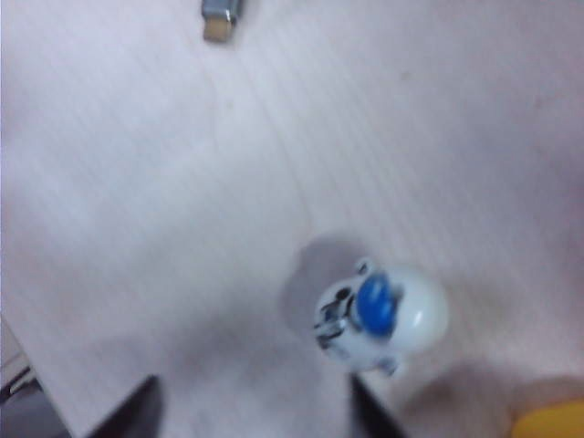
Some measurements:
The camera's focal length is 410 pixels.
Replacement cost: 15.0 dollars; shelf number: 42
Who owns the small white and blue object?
The photo can't show who owns it, so I can't tell.
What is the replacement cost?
15.0 dollars
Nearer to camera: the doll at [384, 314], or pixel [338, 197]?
the doll at [384, 314]
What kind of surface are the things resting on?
They are on a pale, whitish surface that looks like a tabletop.
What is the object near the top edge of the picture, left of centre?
It looks like the end of a cable or a small plug, dark with a brownish metallic tip.
